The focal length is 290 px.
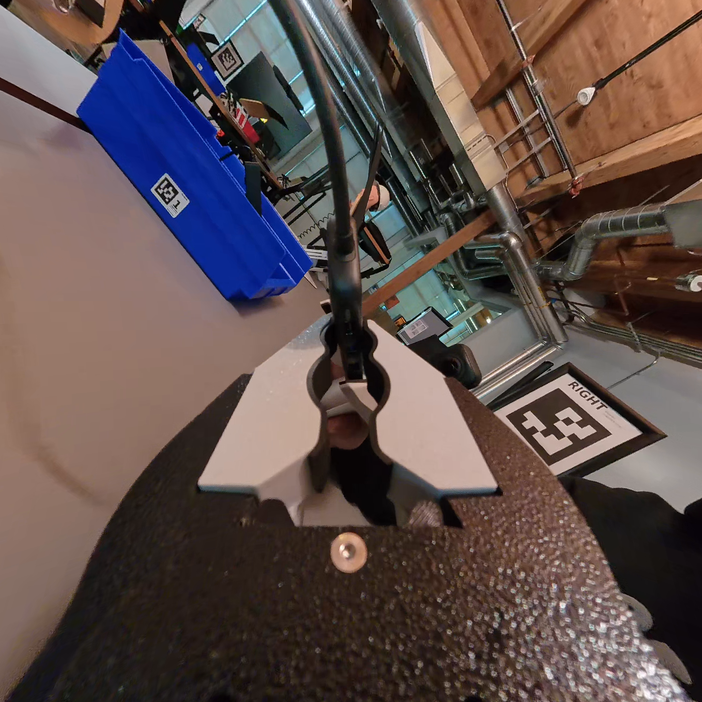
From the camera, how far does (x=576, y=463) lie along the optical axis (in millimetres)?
647

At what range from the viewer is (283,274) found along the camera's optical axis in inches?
21.83

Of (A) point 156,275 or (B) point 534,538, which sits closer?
(B) point 534,538

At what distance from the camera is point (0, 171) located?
202 millimetres

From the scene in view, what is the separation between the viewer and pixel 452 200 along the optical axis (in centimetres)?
482.5

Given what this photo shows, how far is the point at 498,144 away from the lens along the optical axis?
131.41 inches

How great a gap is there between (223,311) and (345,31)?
251.93 inches

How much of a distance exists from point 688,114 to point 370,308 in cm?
315.2

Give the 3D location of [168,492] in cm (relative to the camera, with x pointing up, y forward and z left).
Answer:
(-3.0, 6.3, 3.9)

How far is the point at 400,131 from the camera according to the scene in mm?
4965

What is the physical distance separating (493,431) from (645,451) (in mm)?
3383

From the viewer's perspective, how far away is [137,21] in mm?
2490

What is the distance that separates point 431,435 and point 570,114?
4.215 m

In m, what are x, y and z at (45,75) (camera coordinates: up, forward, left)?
(0.314, 0.335, 0.348)

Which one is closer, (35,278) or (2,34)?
(35,278)

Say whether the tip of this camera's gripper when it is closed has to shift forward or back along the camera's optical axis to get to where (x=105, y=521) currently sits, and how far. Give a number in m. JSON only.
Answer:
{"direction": "back", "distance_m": 0.018}

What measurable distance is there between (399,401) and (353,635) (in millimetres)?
53

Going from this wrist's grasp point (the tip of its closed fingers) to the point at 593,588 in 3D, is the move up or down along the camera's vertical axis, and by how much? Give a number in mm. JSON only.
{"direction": "down", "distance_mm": 54}

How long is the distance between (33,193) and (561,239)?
487.9cm

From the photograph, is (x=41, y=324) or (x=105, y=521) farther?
(x=41, y=324)

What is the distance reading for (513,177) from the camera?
12.384 ft

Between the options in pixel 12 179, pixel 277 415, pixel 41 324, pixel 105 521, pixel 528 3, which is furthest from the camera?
pixel 528 3

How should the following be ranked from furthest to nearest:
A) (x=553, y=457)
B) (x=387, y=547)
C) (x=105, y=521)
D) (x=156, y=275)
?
(x=553, y=457)
(x=156, y=275)
(x=105, y=521)
(x=387, y=547)

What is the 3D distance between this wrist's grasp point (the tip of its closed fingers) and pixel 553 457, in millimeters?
742

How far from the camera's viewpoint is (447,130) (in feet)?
10.691

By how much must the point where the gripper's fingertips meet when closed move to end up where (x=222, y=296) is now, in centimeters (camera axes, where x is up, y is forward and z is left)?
(5.6, 23.0, 16.7)

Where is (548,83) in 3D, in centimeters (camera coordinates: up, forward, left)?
(261.7, 288.2, -193.4)
